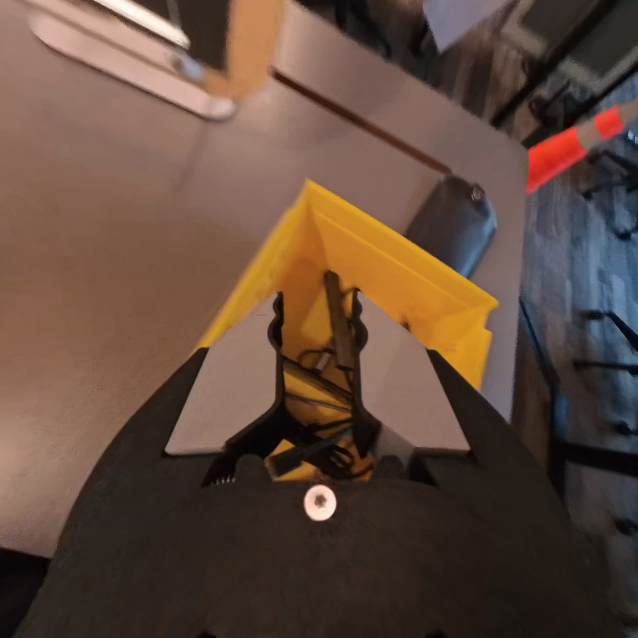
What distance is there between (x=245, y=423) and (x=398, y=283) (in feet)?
0.866

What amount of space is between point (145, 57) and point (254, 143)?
13.4cm

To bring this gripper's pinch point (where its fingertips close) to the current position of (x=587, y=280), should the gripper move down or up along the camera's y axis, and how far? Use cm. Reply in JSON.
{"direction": "up", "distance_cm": 22.6}

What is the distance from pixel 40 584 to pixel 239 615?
30.6cm

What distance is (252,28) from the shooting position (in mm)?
238

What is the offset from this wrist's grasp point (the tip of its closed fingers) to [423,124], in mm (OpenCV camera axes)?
(179, -318, 304)

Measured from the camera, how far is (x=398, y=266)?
275 millimetres

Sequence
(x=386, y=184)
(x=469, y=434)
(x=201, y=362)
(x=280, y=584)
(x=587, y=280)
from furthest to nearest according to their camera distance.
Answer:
1. (x=587, y=280)
2. (x=386, y=184)
3. (x=201, y=362)
4. (x=469, y=434)
5. (x=280, y=584)

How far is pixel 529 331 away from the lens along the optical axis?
1413mm

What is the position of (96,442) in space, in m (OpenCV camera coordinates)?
(-0.194, 0.107, 0.234)

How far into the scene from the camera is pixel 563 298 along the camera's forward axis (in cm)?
156.4

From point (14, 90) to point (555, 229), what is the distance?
233.8 cm

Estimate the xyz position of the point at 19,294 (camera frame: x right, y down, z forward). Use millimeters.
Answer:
(-274, -23, 245)

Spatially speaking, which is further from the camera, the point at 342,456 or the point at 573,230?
the point at 573,230

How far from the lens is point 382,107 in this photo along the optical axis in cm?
43.8

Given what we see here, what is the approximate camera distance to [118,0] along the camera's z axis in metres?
0.230

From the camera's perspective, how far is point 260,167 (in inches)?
13.70

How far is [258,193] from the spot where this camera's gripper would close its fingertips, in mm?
246

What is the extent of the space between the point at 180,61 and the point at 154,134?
10.5 centimetres

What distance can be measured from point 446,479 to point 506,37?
2.608 ft

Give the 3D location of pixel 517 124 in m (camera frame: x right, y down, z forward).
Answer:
(1.426, -1.400, 1.923)

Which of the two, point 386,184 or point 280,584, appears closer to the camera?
point 280,584

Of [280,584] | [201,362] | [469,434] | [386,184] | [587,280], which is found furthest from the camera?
[587,280]

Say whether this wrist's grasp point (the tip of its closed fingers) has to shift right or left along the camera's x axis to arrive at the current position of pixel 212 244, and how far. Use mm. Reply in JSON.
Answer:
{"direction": "left", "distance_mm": 121}

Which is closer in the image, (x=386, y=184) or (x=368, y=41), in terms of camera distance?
(x=386, y=184)

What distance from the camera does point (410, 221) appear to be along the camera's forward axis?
1.298 feet

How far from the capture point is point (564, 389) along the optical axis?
1390mm
